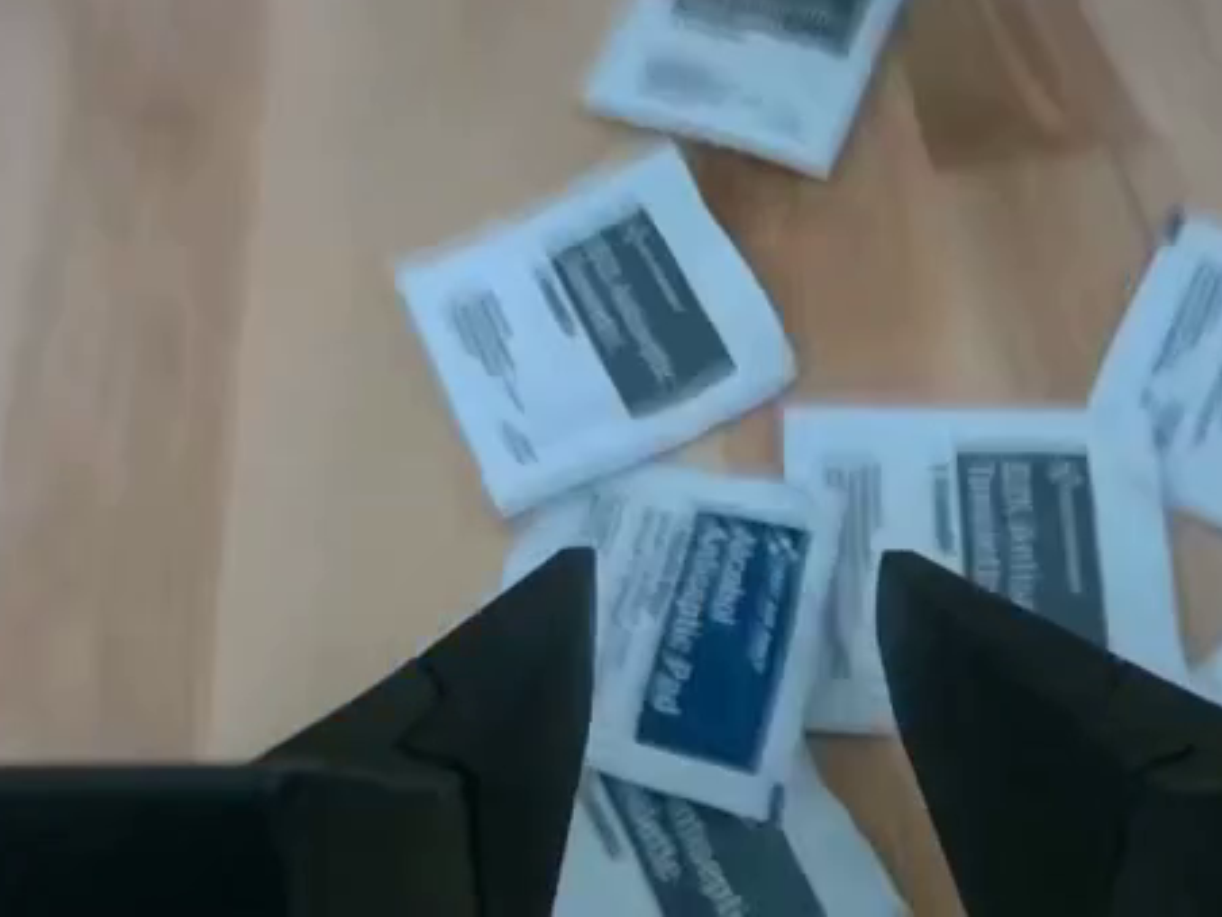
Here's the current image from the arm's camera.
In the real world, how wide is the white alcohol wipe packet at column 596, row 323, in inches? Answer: 2.2 inches or so.
